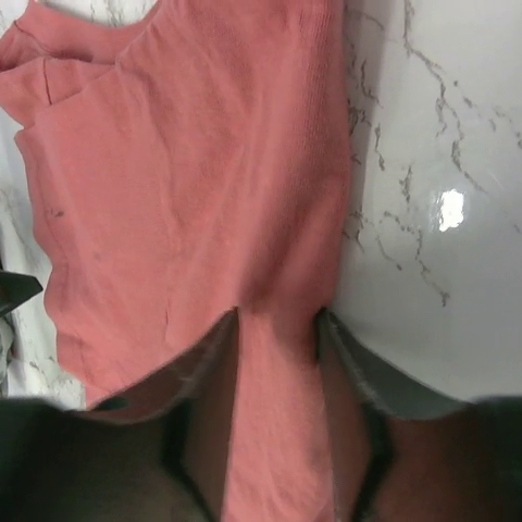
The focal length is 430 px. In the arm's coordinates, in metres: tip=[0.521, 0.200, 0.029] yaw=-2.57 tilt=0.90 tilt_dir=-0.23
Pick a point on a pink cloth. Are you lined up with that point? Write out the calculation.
Pink cloth: at (183, 140)
Where the gripper would land if lowered vertically: (284, 318)
Gap right in the picture ≈ -0.055 m
Gap up in the picture ≈ 0.062 m
Picture right, in the arm's axes = (cos(yaw), sin(yaw)) = (cos(-2.57), sin(-2.57)) = (-0.841, -0.541)
Picture up, in the arm's axes = (-sin(yaw), cos(yaw)) = (0.541, -0.841)
Move = gap right · picture right + gap up · picture up = -0.055 · (-0.841, -0.541) + 0.062 · (0.541, -0.841) = (0.080, -0.022) m
New position = tip + move = (0.521, 0.200) + (0.080, -0.022) = (0.601, 0.178) m
Distance to move = √(0.080² + (-0.022)²) = 0.083 m
Lined up (within 0.02 m)? 0.083 ≥ 0.02, so no
